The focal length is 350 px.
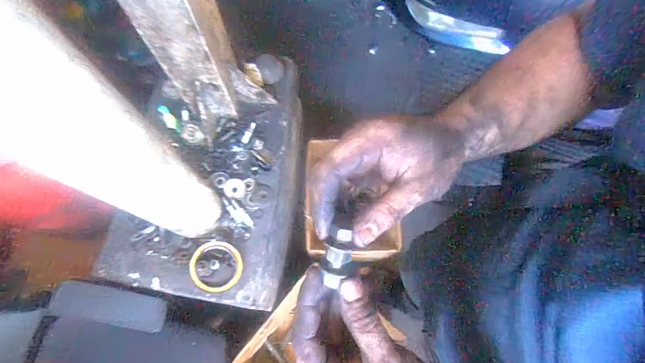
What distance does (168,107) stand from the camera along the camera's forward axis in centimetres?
80.8

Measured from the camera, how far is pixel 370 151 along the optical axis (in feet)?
0.764

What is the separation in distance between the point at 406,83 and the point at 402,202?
1070mm

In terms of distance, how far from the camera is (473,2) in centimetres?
94.3

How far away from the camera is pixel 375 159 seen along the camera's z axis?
9.28 inches

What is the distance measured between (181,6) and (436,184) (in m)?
0.466

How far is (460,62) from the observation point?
1136 mm

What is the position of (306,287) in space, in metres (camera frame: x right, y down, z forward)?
(-0.011, 0.072, 0.236)

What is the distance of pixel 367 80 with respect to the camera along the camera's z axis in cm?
118.5

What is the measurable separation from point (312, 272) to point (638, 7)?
1.087 metres

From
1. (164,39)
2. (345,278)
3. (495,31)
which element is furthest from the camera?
(495,31)

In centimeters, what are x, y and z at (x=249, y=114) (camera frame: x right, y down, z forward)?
(-17.2, -15.7, 82.0)

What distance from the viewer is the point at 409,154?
0.234 meters

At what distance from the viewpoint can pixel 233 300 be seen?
71.2cm

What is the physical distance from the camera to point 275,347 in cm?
116.4

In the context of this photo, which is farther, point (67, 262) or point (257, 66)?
point (257, 66)

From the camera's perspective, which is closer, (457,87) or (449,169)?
(449,169)

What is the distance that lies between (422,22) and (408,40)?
6.8 cm

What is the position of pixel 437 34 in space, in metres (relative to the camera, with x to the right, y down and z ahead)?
(0.350, -0.446, 1.062)

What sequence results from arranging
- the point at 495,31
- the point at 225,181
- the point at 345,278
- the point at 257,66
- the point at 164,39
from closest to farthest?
1. the point at 345,278
2. the point at 164,39
3. the point at 225,181
4. the point at 257,66
5. the point at 495,31

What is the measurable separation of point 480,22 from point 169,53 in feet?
2.822

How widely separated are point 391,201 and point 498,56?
3.550 ft

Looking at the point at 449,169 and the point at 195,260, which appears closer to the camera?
the point at 449,169
